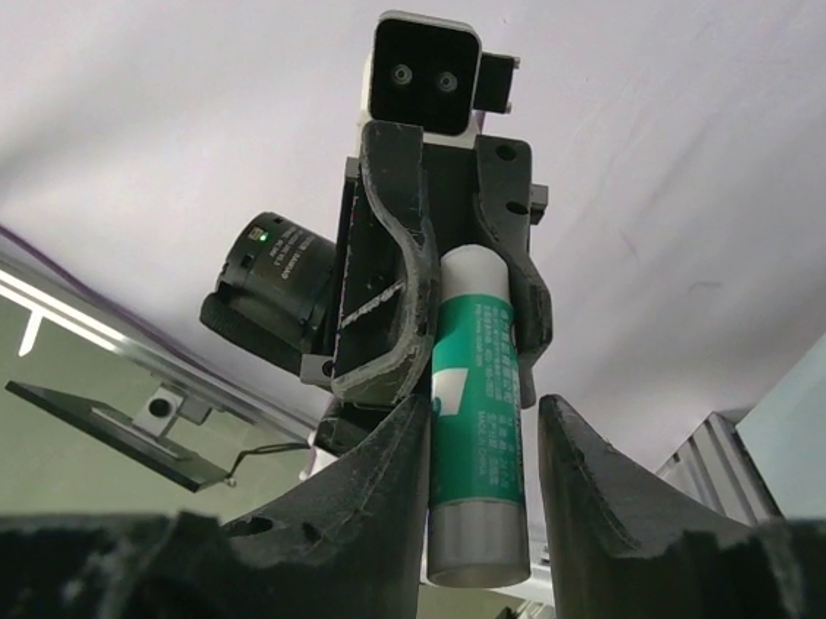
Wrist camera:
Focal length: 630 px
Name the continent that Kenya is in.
Africa
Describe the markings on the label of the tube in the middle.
It has lines of small, pale printed text and a white shape near its left edge.
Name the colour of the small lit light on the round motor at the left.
Green
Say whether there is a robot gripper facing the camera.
Yes, there is.
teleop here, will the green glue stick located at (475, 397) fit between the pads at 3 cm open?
Yes.
